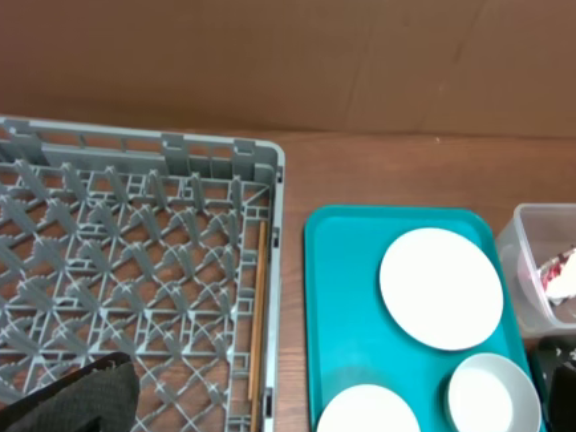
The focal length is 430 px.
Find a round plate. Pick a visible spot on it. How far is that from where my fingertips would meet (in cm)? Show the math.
Where the fingertips would meet: pixel (341, 377), depth ≈ 9.5 cm
Round plate: pixel (439, 281), depth ≈ 64.0 cm
Forward = object depth − fingertip depth = 64.0 − 9.5 = 54.5 cm
Right of the fingertips ≈ 14.1 cm
Down from the fingertips ≈ 5.0 cm
Straight-line distance = √(forward² + right² + down²) = √(54.5² + 14.1² + 5.0²) = 56.5 cm
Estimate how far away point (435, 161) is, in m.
0.770
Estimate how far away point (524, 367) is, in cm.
58.8
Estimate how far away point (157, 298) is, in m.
0.543
